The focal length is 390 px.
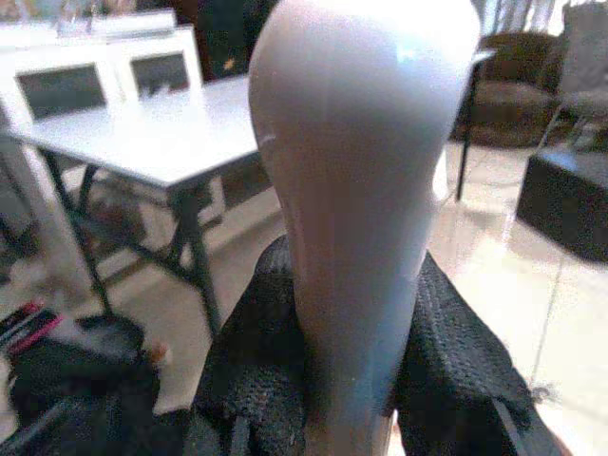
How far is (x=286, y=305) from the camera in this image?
0.217 feet

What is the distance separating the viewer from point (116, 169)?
592 millimetres

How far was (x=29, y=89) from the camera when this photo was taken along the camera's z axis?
1.110 m

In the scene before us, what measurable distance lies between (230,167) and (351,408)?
568 millimetres

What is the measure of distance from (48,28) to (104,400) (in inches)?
40.64

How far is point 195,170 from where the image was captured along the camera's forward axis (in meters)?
0.565

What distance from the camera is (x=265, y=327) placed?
0.064m

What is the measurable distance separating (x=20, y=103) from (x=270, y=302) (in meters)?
1.355

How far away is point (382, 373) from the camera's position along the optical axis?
6.4 cm

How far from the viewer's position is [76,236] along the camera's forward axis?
3.420 ft

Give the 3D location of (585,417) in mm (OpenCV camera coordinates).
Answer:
(629, 422, 879)

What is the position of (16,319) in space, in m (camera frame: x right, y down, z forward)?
(-0.627, 0.192, 0.836)

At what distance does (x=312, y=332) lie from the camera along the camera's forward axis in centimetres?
6.1
